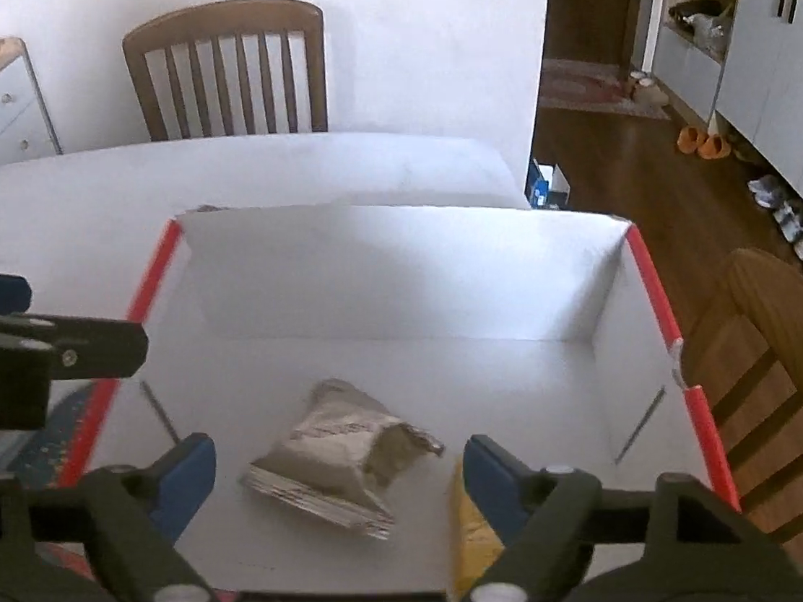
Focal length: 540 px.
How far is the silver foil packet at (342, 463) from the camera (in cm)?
29.3
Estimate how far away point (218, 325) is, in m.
0.375
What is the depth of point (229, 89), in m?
1.181
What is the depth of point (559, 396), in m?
0.331
